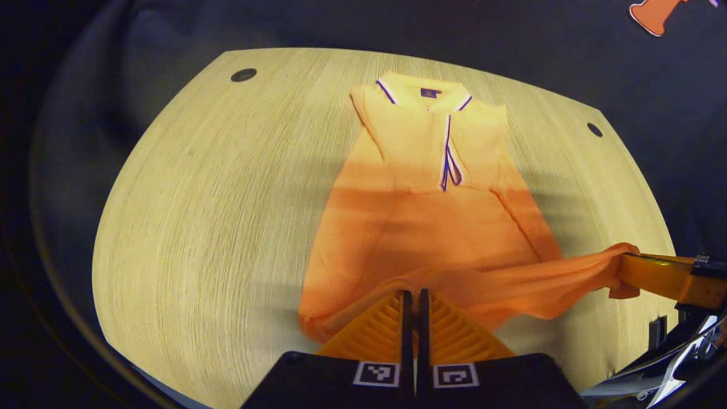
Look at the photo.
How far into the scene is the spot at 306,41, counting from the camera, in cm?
51.0 cm

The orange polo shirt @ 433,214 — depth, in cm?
30.1 cm

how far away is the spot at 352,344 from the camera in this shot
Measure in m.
0.095 m

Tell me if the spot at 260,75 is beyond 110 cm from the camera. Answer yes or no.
no

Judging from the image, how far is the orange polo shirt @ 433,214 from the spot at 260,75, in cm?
49.5 cm

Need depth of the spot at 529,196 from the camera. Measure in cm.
31.4 cm

